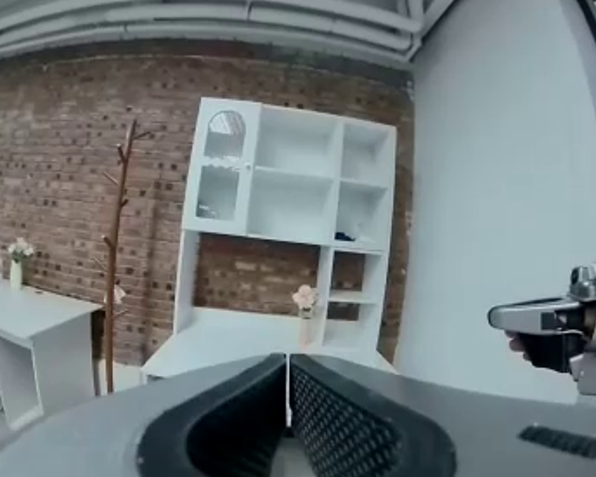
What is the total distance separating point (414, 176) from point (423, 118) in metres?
0.40

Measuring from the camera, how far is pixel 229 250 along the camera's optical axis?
1.48 meters

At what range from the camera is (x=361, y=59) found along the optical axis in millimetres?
1621

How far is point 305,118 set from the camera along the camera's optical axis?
4.174 feet

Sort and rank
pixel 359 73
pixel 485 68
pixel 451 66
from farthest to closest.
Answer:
pixel 359 73
pixel 451 66
pixel 485 68

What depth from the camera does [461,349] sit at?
1122 mm

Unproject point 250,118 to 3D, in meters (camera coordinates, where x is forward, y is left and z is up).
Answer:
(1.178, 0.226, 0.575)

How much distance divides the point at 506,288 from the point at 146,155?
1.99 meters

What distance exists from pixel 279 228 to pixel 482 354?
1184 mm

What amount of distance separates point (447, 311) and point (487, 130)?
0.93 m

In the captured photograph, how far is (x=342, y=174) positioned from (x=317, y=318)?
32.28 inches

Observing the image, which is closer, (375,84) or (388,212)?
(388,212)

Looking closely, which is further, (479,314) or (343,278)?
(343,278)

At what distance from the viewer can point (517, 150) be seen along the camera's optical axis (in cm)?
91.3

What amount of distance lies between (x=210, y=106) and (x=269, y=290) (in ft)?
3.44

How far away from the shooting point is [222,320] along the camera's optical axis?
139.8 centimetres

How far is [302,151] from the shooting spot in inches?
57.58

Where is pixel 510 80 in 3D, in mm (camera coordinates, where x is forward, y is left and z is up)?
(905, -979, 710)

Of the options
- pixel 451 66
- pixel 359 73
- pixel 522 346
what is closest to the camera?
pixel 522 346

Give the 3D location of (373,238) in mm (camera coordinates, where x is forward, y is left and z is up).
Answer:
(1366, -399, -1)

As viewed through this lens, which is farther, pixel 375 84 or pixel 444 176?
pixel 375 84

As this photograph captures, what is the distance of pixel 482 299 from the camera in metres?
1.06

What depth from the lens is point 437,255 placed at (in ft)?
4.60
